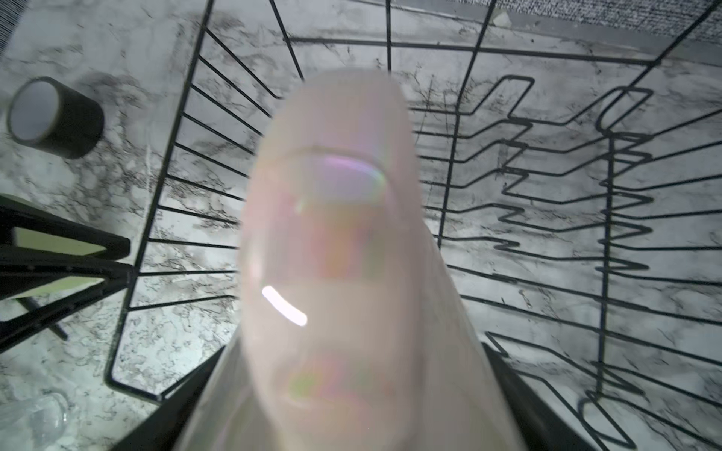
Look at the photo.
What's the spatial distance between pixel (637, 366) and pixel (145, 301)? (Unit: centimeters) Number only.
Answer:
53.7
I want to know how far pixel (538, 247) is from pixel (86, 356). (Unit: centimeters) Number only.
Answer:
55.8
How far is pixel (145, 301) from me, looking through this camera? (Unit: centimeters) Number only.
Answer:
32.3
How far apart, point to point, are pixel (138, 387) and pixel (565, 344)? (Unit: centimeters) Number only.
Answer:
47.9
